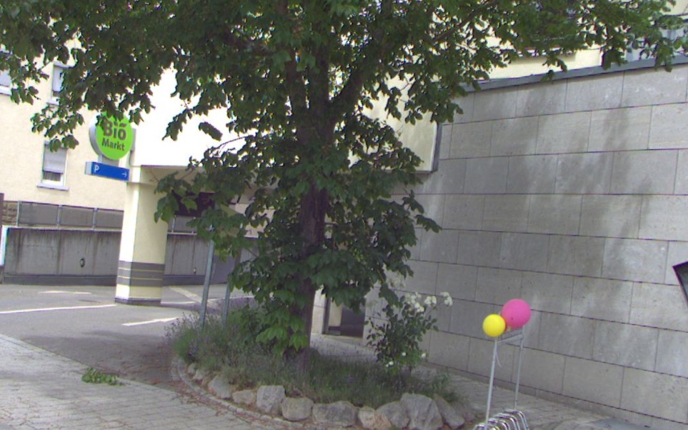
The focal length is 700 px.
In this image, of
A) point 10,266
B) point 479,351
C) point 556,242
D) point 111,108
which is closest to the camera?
point 111,108

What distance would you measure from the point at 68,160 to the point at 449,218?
20.4 meters

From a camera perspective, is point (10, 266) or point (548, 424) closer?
point (548, 424)

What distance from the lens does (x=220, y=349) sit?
7955 mm

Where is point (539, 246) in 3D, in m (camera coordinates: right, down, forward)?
(2.61, 0.42, 9.84)

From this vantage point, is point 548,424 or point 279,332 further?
point 548,424

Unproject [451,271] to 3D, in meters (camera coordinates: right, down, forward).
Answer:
(1.60, 0.85, 10.88)

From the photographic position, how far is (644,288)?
29.0ft

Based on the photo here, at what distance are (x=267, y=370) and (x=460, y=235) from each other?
448 centimetres

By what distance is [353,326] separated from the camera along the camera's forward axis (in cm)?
1632

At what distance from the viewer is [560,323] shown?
31.2 ft

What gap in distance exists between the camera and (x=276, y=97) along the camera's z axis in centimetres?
706

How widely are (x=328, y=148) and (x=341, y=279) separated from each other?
1.25 meters

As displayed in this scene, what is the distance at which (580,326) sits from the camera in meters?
9.29

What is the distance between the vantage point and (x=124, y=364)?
841cm

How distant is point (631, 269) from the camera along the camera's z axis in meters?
8.95

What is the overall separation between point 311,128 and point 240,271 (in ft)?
5.65

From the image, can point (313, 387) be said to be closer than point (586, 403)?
Yes

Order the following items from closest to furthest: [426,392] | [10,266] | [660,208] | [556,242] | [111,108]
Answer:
1. [111,108]
2. [426,392]
3. [660,208]
4. [556,242]
5. [10,266]

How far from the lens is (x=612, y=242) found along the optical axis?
917 cm

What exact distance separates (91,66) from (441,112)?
3201 mm

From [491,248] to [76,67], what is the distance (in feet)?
20.0

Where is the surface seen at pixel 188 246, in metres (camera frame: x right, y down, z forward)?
(-5.48, 1.04, 24.23)
